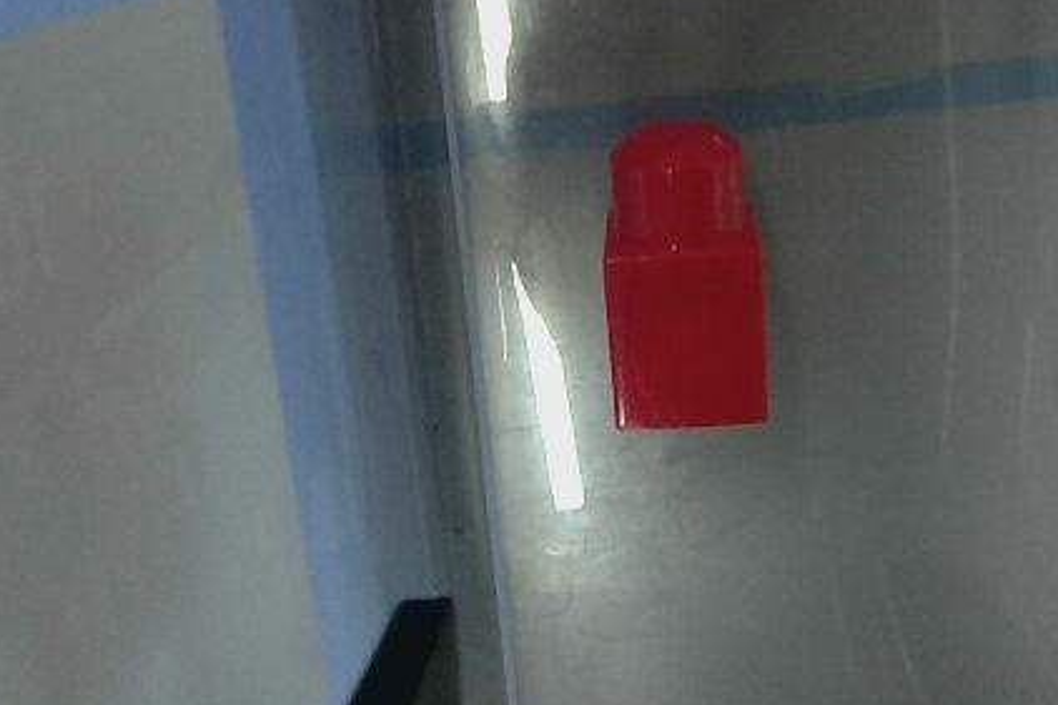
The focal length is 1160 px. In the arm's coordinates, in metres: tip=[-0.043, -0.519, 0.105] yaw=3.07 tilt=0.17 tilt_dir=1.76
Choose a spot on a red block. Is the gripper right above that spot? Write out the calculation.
Red block: at (688, 307)
Spot straight below the gripper: (717, 414)
Offset right in the image ≈ -0.005 m
Offset up in the image ≈ 0.023 m
Image right, in the arm's axes = (cos(yaw), sin(yaw)) = (cos(3.07), sin(3.07)) = (-0.997, 0.072)
Image up, in the arm's axes = (-sin(yaw), cos(yaw)) = (-0.072, -0.997)
Move = offset right × image right + offset up × image up = -0.005 × (-0.997, 0.072) + 0.023 × (-0.072, -0.997) = (0.003, -0.023) m
Goal = tip + move = (-0.043, -0.519) + (0.003, -0.023) = (-0.040, -0.542) m
Length of the move = √(0.003² + (-0.023)²) = 0.023 m
Lined up (within 0.02 m)? 0.023 ≥ 0.02, so no
